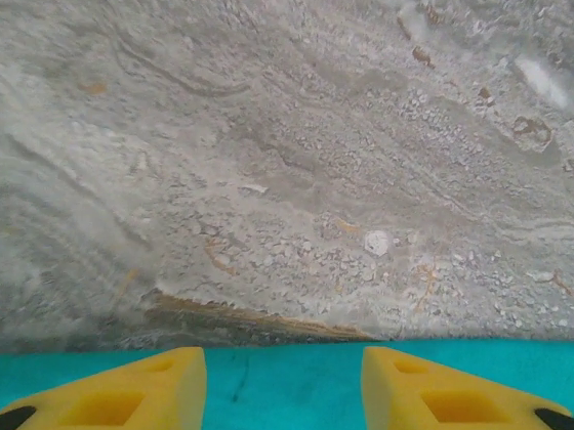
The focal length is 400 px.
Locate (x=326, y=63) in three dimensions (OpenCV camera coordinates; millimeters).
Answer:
(16, -60, 161)

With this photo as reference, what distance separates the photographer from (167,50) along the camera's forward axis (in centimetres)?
14.5

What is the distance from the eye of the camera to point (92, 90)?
13.8 cm

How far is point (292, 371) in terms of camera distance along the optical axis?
14.1 centimetres

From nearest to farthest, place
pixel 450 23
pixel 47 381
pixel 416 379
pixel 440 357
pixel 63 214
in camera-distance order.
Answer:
pixel 416 379 → pixel 47 381 → pixel 63 214 → pixel 440 357 → pixel 450 23

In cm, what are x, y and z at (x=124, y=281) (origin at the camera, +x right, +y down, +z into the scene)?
(-5.6, 2.3, 13.6)

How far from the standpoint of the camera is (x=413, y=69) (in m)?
0.17

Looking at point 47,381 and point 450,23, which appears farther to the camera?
point 450,23

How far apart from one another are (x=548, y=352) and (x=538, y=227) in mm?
54

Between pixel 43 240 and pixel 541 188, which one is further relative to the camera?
pixel 541 188

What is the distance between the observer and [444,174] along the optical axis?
172 mm

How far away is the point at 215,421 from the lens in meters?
0.13

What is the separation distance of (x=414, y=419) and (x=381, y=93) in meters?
0.14

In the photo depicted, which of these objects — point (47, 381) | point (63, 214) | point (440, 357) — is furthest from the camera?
point (440, 357)

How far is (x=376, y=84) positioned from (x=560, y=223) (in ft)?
0.35

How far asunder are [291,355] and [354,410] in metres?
0.03

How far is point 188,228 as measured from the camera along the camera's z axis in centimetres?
14.3

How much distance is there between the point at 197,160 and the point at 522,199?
14.3 cm

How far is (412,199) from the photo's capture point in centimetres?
16.7

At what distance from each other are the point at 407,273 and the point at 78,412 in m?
0.13

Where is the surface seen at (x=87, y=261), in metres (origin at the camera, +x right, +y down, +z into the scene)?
(-0.067, 0.016, 0.134)

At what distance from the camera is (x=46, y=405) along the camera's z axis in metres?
0.06

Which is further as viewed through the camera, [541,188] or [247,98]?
[541,188]
